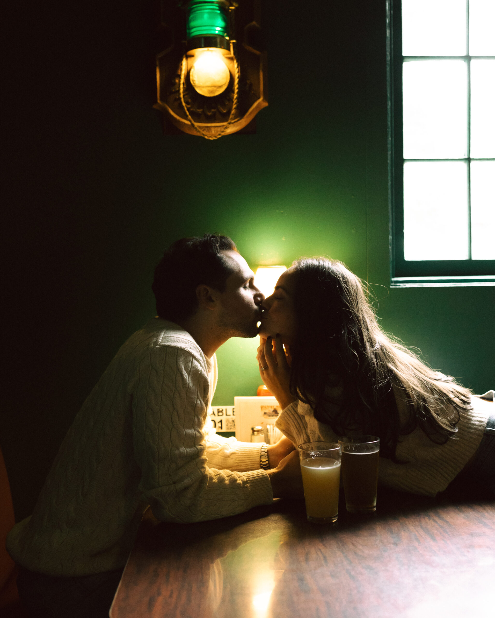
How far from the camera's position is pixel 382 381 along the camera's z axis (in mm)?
1283

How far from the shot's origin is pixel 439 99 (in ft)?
6.89

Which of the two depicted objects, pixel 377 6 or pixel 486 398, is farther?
pixel 377 6

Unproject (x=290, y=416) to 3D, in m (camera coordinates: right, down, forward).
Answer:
(0.12, 0.30, 1.39)

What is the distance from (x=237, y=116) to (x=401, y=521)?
1.50m

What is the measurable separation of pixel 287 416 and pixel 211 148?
1.14 meters

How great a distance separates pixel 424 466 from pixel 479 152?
149 centimetres

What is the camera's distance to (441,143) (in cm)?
211

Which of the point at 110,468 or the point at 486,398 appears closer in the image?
the point at 110,468

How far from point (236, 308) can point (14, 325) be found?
1.03 metres

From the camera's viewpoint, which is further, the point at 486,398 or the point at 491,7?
the point at 491,7

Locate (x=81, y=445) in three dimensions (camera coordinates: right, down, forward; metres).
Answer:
(-0.40, 0.33, 1.22)

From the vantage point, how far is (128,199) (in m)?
1.99

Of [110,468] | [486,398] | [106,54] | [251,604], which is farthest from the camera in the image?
[106,54]

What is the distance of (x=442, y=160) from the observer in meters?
2.10

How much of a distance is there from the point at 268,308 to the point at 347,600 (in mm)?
871

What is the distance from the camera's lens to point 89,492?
1175 millimetres

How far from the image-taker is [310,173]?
2.00 metres

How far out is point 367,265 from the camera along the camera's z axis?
200cm

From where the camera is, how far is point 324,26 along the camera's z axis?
196 cm

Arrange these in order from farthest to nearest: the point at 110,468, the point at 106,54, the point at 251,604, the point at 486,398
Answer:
the point at 106,54 > the point at 486,398 > the point at 110,468 > the point at 251,604

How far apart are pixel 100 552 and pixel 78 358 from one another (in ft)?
3.21

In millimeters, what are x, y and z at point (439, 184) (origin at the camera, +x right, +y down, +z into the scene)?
(813, -531, 2113)
